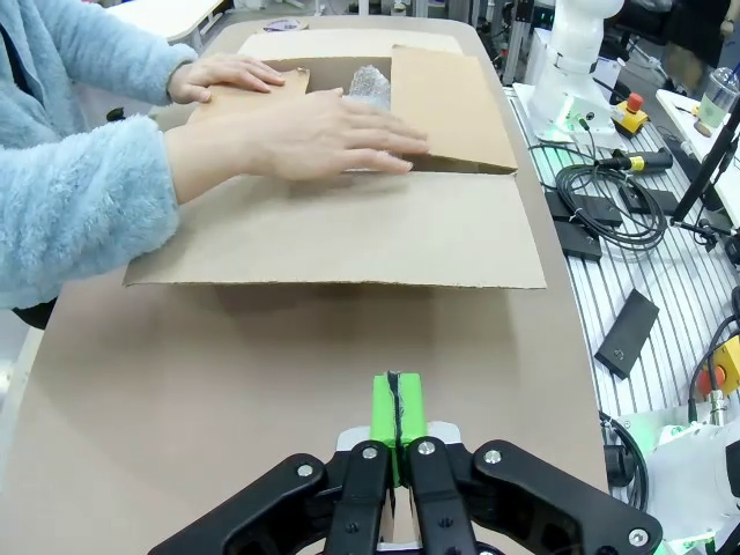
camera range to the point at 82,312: 39.6 centimetres
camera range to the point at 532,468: 8.9 centimetres
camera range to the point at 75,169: 24.0 centimetres
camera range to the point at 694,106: 84.8 centimetres
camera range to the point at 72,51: 41.6 centimetres
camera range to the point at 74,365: 36.0 centimetres
